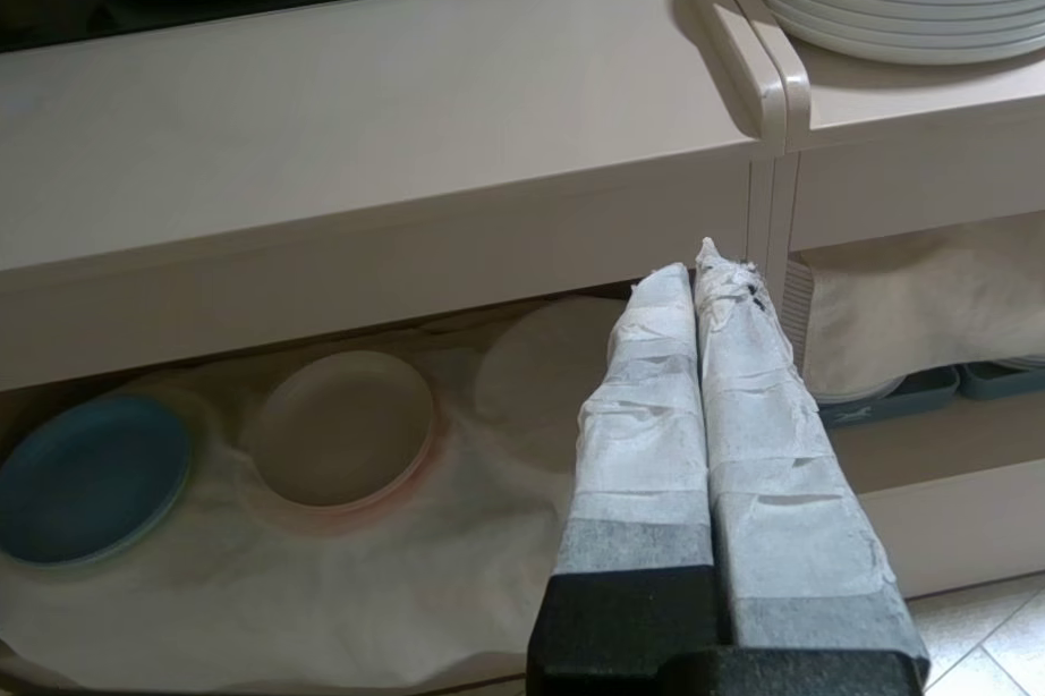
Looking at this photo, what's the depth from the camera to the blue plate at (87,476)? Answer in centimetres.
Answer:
It's 78.1 centimetres away.
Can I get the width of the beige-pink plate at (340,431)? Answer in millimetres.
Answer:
Probably around 193 millimetres.
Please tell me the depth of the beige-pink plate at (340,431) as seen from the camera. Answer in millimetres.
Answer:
Close to 800 millimetres.
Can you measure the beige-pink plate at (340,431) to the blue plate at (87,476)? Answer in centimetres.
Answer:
~27.4 centimetres
